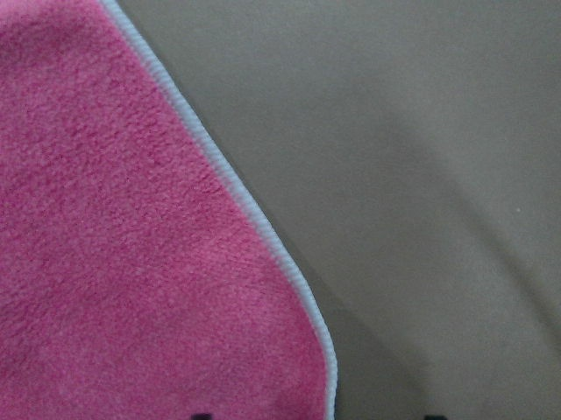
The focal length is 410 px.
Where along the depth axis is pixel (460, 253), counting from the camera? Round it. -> Estimated at 6 in.
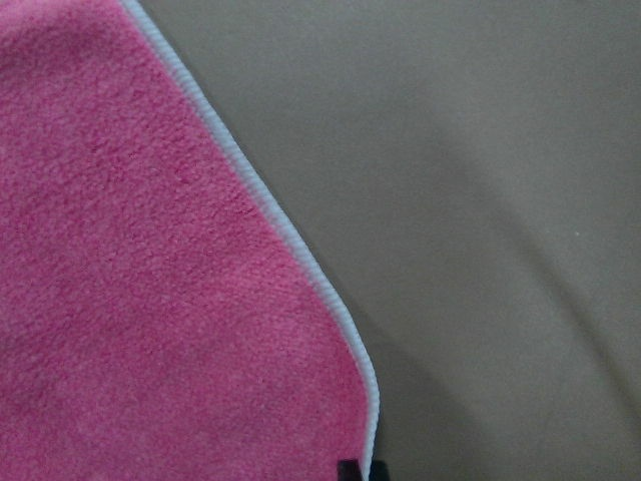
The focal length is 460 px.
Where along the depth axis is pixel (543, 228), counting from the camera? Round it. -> Estimated at 6 in.
